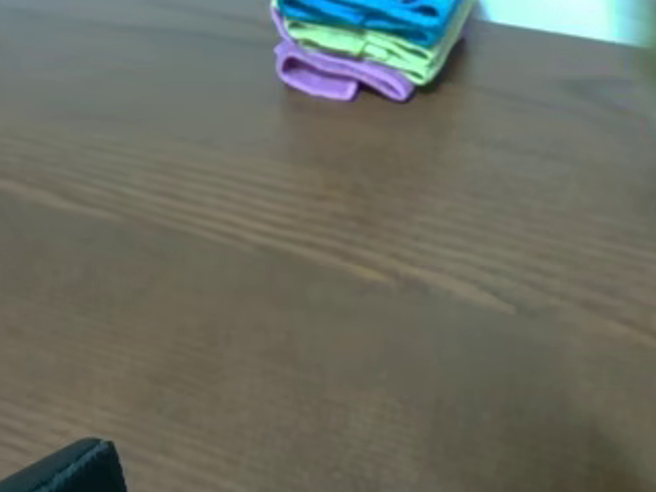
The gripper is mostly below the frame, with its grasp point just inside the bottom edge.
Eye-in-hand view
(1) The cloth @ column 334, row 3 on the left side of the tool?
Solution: Yes.
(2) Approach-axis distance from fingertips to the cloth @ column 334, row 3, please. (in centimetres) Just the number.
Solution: 40.7
